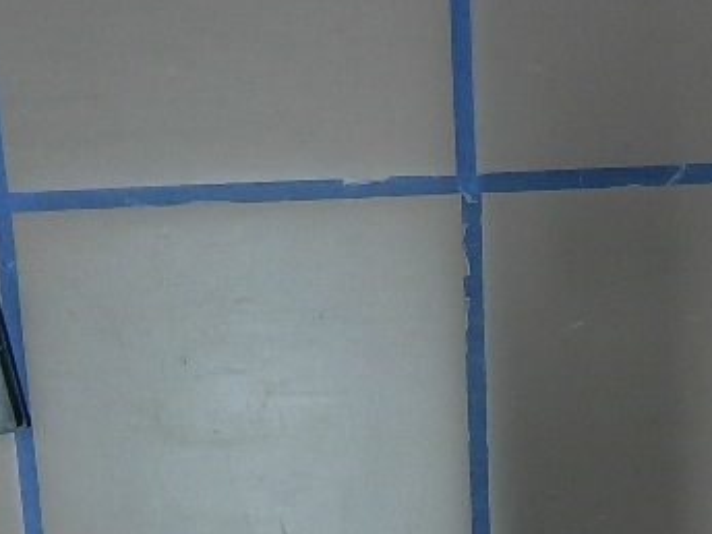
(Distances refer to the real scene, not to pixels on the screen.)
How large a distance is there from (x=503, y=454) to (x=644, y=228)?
0.137 m

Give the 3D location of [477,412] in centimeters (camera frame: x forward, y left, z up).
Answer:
(49.6, -6.3, -7.6)

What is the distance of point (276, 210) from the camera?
0.495 m

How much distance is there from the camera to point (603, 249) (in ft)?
1.588

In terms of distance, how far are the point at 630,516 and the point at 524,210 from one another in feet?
0.563

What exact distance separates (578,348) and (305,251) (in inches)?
5.88

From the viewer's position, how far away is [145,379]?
50.8 centimetres

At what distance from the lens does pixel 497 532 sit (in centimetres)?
50.0

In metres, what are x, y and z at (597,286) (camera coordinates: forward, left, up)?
(0.486, -0.123, -0.010)

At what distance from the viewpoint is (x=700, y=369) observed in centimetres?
48.5

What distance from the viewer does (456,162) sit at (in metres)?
0.486

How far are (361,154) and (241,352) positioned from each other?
0.394 feet

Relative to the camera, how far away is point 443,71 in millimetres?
483

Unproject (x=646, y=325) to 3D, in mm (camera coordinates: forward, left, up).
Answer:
(485, -149, -30)

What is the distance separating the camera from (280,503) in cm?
50.8

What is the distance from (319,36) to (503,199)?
0.122 m

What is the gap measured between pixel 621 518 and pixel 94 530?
283 mm

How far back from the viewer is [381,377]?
1.634 feet
